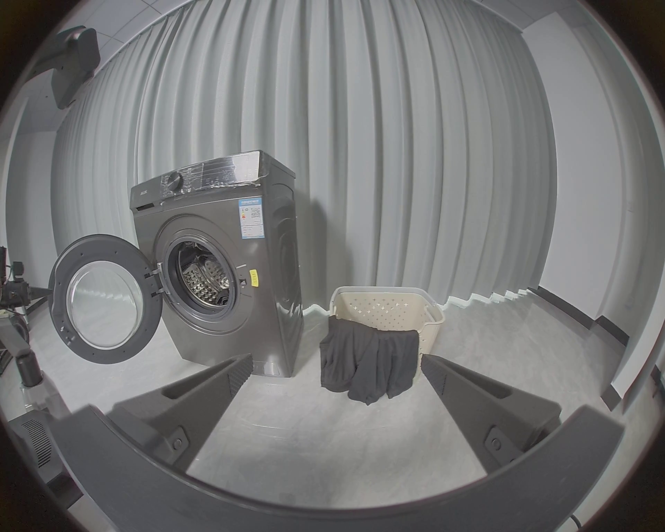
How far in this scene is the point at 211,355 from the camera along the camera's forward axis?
66.1 cm

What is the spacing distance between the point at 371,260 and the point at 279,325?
698 millimetres

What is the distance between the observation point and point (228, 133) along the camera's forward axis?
0.82 metres

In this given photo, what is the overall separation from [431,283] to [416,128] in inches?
40.39

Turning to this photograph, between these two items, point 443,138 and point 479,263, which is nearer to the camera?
point 443,138

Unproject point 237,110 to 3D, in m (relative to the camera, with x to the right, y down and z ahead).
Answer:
(-0.584, -0.944, 0.794)

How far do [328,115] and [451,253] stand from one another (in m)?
1.14

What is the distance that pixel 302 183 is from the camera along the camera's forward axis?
3.174 feet

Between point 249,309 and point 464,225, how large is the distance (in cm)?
135.2

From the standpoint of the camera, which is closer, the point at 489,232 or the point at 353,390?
the point at 353,390

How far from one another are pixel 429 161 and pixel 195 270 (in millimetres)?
1459

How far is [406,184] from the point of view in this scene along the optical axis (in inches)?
36.92

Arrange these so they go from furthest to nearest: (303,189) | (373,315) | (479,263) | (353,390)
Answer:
(479,263) > (303,189) > (373,315) > (353,390)

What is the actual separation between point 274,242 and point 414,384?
79.5cm

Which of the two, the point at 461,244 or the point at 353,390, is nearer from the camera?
the point at 353,390

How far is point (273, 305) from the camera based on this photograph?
22.04 inches

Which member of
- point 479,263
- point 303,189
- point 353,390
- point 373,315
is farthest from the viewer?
point 479,263

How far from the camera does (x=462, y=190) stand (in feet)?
3.06

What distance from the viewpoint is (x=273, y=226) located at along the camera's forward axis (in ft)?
1.71

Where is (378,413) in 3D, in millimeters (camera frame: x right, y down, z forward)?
(170, 551, 542)

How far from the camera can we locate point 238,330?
0.60 metres

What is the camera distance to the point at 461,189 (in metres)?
0.94

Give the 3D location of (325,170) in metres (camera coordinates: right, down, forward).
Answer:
(-0.040, -0.521, 0.915)
